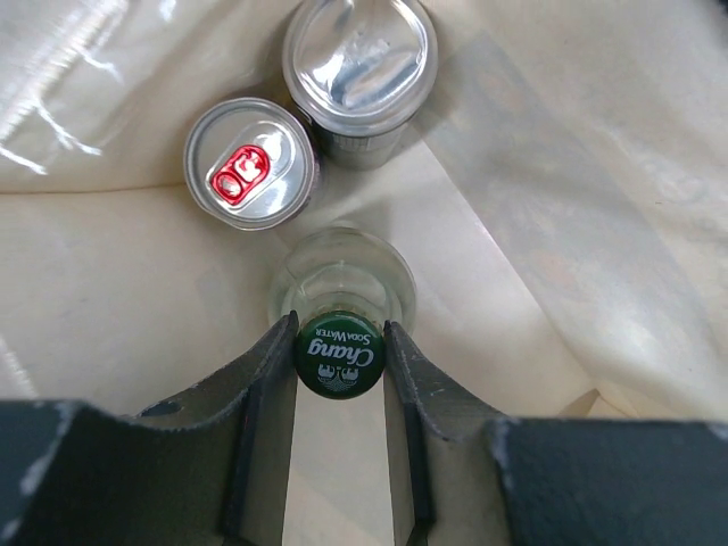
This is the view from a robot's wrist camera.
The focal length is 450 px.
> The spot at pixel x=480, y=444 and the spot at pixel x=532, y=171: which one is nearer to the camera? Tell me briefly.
Going with the spot at pixel x=480, y=444.
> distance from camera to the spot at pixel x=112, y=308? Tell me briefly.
I'd estimate 11.2cm.
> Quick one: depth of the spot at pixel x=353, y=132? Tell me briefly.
I'd say 16.4cm.
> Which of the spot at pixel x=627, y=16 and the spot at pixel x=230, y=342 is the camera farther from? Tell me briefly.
My answer is the spot at pixel x=230, y=342.
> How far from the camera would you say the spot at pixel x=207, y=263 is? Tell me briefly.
Approximately 17.7cm.
